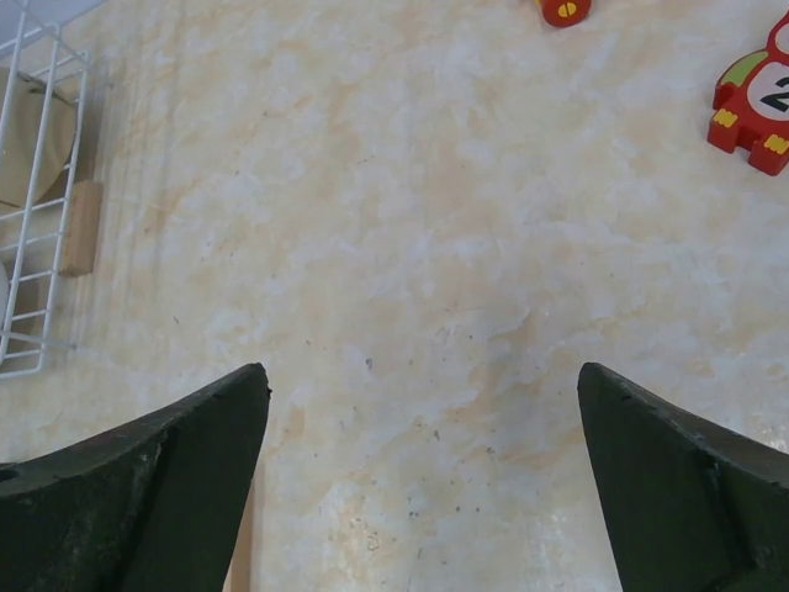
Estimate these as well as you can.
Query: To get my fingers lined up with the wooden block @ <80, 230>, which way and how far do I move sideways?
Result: 27.4 centimeters left
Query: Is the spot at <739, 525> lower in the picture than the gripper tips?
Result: yes
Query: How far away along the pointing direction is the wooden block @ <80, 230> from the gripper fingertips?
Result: approx. 22.8 centimeters
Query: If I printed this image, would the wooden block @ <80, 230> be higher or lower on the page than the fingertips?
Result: higher
